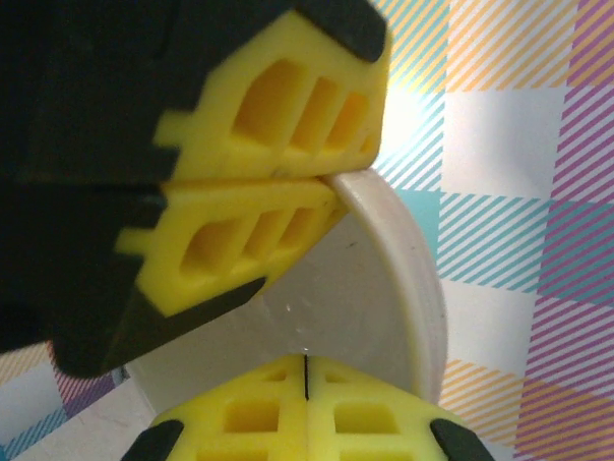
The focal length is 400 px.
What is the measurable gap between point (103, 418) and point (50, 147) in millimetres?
679

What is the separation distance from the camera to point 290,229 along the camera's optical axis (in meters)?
0.075

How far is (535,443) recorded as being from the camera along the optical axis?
39.9cm

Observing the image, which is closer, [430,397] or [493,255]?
[430,397]

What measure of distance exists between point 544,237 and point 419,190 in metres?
0.112

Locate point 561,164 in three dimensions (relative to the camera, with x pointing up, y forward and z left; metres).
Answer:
(0.053, 0.318, -0.203)

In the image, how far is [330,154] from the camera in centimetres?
6.7

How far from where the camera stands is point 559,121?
1.016ft

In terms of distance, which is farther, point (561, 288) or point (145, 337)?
point (561, 288)

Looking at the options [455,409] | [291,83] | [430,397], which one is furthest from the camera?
[455,409]

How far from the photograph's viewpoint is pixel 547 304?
356 mm

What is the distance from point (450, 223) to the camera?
0.376 metres

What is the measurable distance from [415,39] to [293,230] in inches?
12.82

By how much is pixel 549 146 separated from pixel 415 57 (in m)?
0.132

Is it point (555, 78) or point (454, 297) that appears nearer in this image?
point (555, 78)

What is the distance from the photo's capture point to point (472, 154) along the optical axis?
0.347 meters

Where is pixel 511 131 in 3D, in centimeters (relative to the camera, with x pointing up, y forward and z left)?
(8.1, 32.8, -16.8)

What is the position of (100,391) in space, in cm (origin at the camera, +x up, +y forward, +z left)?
(-27.6, 67.8, 35.6)

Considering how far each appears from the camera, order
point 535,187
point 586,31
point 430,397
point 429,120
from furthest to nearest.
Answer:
point 429,120, point 535,187, point 586,31, point 430,397

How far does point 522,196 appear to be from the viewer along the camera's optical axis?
339 millimetres

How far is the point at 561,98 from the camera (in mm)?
304

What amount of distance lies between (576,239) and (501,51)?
0.539 feet
